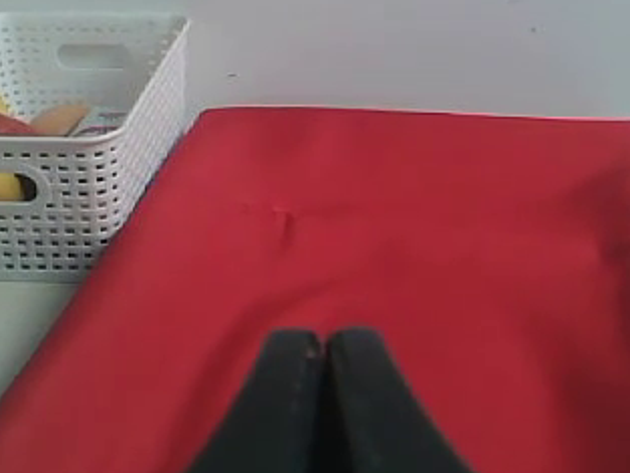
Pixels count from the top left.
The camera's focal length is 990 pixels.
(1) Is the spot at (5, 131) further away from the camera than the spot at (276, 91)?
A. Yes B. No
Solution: B. No
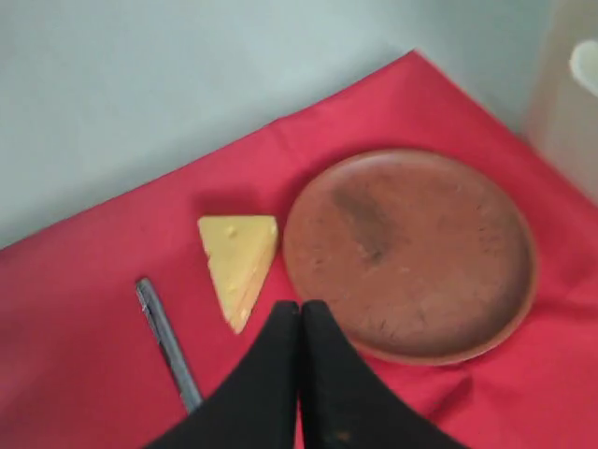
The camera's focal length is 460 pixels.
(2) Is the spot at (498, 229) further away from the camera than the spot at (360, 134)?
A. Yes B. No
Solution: B. No
